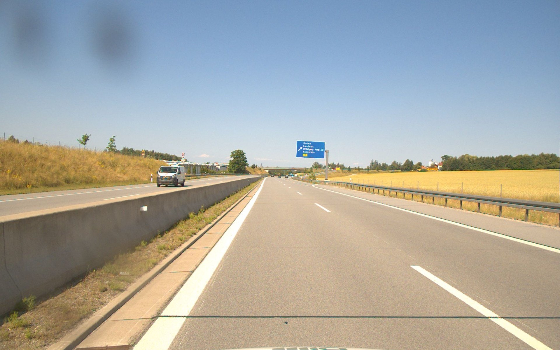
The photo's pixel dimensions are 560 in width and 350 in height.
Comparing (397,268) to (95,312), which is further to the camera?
(397,268)

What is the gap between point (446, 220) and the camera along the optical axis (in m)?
16.7

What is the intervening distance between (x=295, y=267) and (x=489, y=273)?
10.3 feet

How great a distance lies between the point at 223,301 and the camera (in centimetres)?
566

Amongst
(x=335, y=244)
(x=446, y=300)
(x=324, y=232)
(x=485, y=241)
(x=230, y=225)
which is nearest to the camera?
(x=446, y=300)

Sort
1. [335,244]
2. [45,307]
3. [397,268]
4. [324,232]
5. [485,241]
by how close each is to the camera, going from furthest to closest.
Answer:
1. [324,232]
2. [485,241]
3. [335,244]
4. [397,268]
5. [45,307]

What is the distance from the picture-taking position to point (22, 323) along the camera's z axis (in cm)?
454

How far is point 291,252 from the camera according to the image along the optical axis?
932cm

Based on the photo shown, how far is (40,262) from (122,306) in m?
1.12

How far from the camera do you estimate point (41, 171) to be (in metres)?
40.1

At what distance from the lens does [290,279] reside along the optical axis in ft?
22.7

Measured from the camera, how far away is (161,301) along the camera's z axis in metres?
5.82

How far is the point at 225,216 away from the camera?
17.6 m

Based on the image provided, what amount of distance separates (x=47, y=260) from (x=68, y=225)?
2.60ft

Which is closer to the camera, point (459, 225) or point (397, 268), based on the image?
point (397, 268)

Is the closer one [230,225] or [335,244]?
[335,244]

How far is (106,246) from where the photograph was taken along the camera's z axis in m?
7.67

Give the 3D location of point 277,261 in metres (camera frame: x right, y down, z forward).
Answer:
(-0.12, 1.51, 8.35)

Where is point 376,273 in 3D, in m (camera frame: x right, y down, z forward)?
(1.47, 1.53, 7.52)

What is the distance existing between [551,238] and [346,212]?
8687mm

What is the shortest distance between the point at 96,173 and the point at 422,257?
4905 centimetres

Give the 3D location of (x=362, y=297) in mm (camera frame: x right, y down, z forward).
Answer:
(985, 1510, 5967)

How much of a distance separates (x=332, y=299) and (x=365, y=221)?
10204mm
